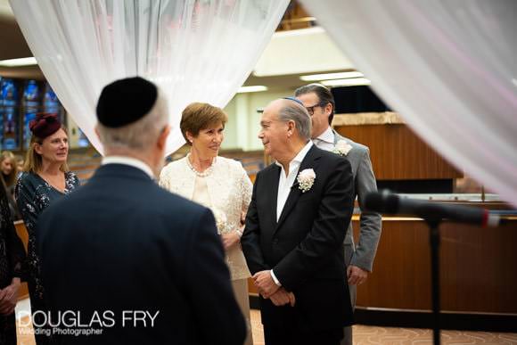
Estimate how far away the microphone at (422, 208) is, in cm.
140.1
